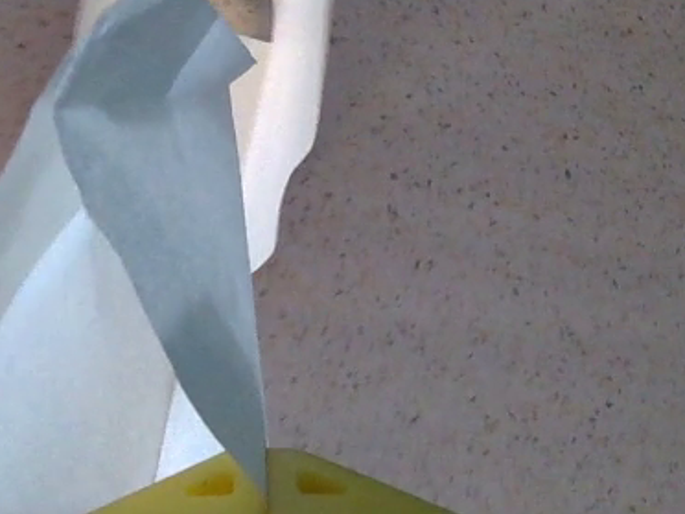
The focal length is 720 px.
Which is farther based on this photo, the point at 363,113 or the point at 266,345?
the point at 363,113

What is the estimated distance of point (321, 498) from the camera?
0.254 ft

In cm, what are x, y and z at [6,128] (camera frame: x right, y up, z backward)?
(-12.1, 4.6, -24.5)

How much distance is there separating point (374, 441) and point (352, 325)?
46 mm

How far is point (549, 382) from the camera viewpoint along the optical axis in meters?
0.338

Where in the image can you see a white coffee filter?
(174, 194)

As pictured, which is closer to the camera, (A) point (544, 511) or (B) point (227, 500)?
(B) point (227, 500)

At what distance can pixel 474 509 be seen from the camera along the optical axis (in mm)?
309

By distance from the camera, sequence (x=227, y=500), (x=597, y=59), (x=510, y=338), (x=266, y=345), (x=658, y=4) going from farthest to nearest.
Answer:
1. (x=658, y=4)
2. (x=597, y=59)
3. (x=510, y=338)
4. (x=266, y=345)
5. (x=227, y=500)

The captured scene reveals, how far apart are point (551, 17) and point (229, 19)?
0.181 metres

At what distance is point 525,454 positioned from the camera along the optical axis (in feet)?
1.069

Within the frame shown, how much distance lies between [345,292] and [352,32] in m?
0.117

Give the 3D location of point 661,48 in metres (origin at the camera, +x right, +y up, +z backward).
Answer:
(0.176, 0.116, -0.416)

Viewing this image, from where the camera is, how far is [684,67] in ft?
1.380

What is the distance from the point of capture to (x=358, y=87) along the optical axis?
31.8cm

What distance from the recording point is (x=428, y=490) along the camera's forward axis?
301 millimetres

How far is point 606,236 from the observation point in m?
0.370

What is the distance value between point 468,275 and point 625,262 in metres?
0.095
